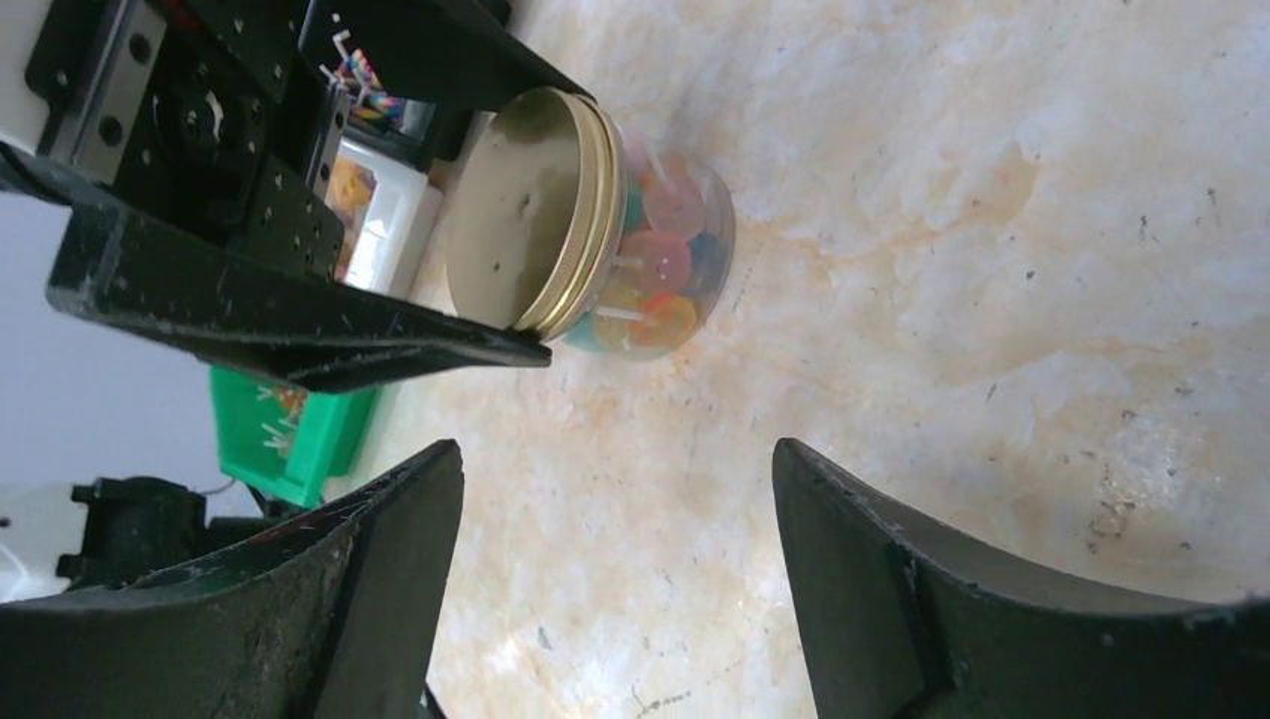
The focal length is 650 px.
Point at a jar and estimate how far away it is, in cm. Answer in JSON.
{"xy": [593, 225], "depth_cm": 18.1}
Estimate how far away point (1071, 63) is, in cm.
15.2
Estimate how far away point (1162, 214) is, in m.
0.134
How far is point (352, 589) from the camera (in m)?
0.088
